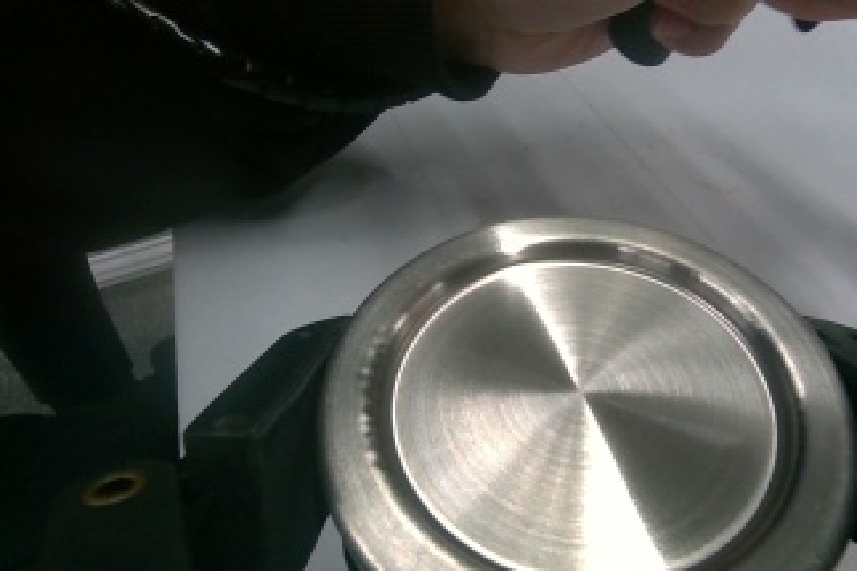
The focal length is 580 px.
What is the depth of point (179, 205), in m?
0.23
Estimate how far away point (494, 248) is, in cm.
8.6
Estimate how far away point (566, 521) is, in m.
0.07
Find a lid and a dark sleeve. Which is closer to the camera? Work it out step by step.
Lid: pixel (590, 434), depth ≈ 7.1 cm
Dark sleeve: pixel (359, 46), depth ≈ 17.5 cm
Comparison: 7.1 < 17.5
Answer: lid
